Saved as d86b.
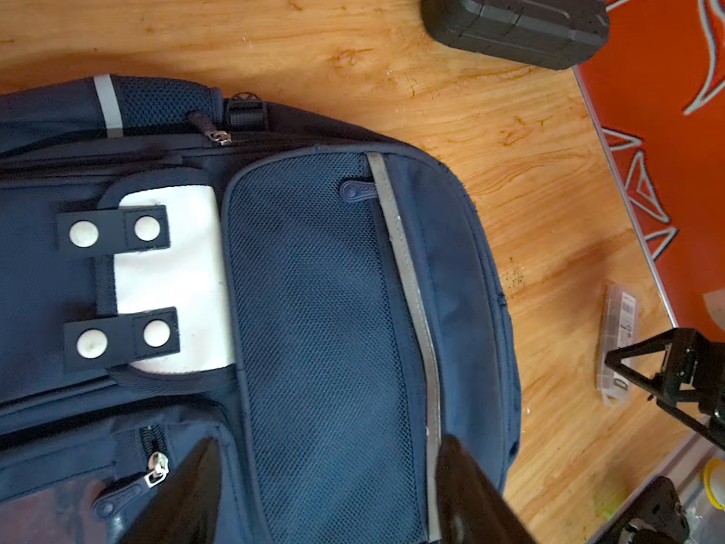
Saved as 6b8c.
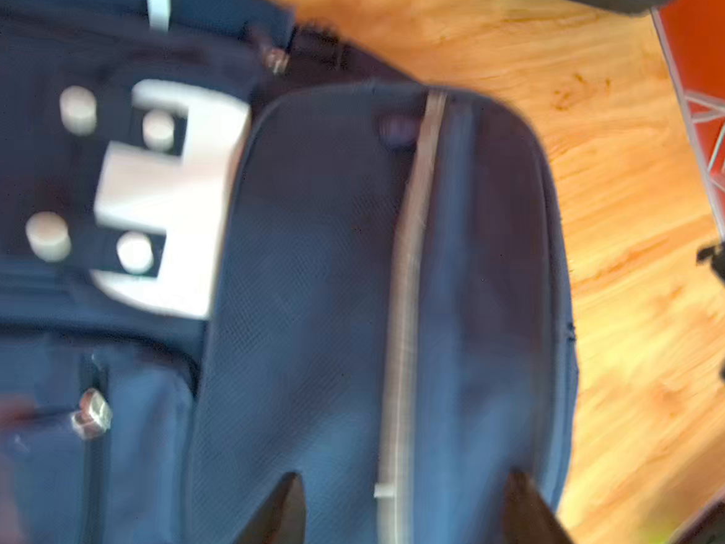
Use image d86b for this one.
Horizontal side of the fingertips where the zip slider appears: left
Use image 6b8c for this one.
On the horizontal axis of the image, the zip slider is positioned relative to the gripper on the left.
